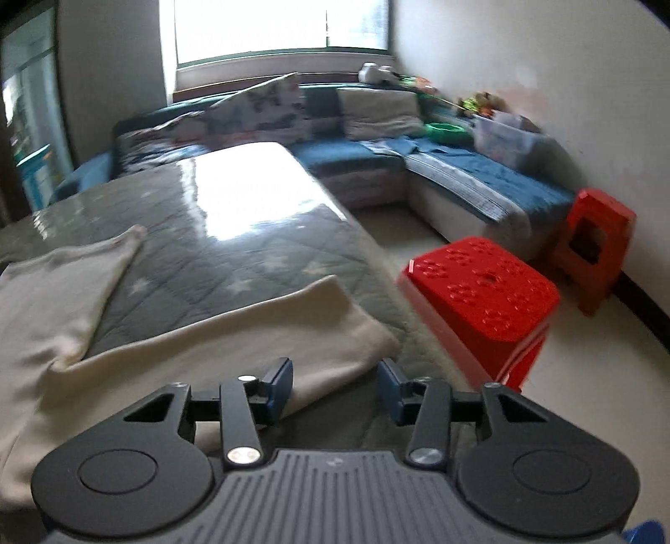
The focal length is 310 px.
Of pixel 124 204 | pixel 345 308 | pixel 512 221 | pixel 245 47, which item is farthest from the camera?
pixel 245 47

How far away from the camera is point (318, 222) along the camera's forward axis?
0.310m

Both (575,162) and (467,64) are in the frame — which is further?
(467,64)

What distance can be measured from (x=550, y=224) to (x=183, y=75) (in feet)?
9.019

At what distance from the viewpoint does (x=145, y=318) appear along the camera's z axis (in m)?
0.207

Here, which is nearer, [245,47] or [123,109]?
[123,109]

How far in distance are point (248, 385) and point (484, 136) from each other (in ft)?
6.339

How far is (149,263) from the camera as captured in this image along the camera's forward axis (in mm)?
263

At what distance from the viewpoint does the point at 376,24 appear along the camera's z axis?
2.173m

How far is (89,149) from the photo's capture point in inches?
57.74

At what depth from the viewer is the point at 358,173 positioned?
154.1 centimetres

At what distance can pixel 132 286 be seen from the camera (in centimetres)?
23.6

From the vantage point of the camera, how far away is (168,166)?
1.681 ft

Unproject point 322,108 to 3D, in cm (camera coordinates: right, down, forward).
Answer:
(-8.9, -122.9, 184.6)

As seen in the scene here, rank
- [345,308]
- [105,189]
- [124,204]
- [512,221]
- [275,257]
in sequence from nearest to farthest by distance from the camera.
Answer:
1. [345,308]
2. [275,257]
3. [124,204]
4. [105,189]
5. [512,221]

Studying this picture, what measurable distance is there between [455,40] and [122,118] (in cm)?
244.0

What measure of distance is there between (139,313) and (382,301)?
18.9cm

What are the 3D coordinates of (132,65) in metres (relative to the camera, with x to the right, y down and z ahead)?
(-1.315, -1.457, 1.285)

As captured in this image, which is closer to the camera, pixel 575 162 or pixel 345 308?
pixel 345 308

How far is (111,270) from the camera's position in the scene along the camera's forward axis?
0.241 metres

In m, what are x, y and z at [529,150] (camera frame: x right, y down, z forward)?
(1.031, -0.748, 1.297)

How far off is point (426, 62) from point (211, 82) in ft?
5.916
